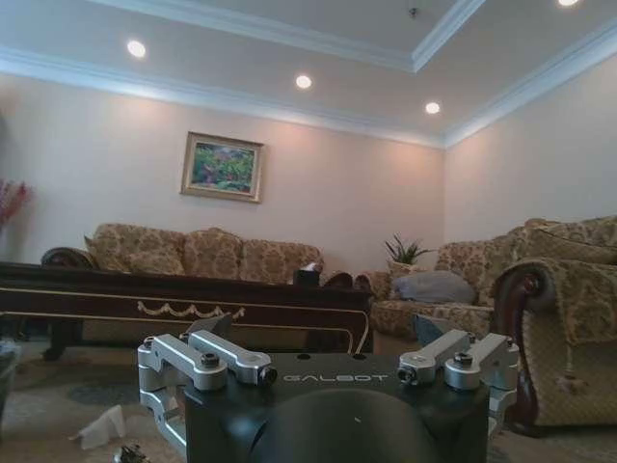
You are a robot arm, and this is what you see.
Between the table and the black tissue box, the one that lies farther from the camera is the black tissue box.
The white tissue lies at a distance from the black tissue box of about 4ft.
